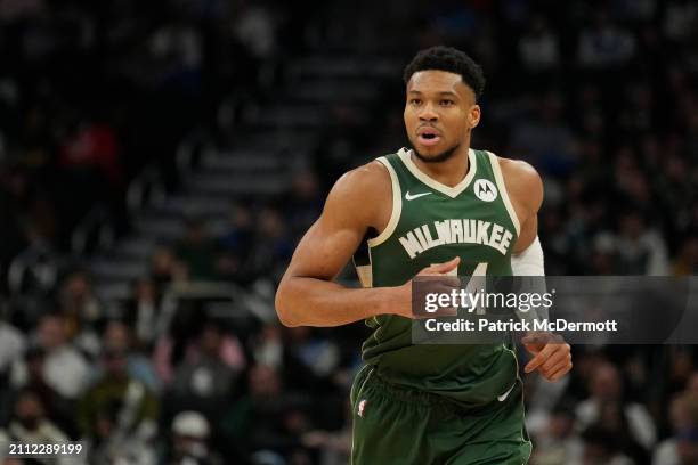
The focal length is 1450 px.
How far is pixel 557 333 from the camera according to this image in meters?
6.22

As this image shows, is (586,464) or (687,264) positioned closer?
(586,464)

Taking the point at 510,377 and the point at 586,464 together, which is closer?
the point at 510,377

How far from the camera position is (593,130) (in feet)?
51.2

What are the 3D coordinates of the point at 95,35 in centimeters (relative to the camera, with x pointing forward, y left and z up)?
(1975, 347, 269)

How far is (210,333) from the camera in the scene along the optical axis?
12922 millimetres

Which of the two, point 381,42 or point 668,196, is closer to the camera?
point 668,196

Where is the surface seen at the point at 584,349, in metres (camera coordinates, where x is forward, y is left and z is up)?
(11.88, -1.93, -0.96)

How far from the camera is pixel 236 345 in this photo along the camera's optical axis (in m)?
13.4

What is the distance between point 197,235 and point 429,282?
32.2 ft

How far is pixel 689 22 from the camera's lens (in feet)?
57.1

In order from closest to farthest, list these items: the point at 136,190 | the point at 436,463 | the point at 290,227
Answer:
the point at 436,463 < the point at 290,227 < the point at 136,190

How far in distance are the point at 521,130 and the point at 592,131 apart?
0.87m

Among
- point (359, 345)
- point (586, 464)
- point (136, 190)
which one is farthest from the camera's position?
point (136, 190)

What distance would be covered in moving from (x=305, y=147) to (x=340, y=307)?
42.7 ft

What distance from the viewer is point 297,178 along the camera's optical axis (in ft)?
52.6

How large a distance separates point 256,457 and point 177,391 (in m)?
1.40

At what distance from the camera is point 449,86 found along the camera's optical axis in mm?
6098

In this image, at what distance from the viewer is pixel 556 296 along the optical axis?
6270 millimetres

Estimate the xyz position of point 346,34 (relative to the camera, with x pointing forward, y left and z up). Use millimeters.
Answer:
(20500, 40, 2806)

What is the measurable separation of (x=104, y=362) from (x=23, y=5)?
353 inches

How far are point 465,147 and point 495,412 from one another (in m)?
1.15

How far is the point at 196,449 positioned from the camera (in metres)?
10.9
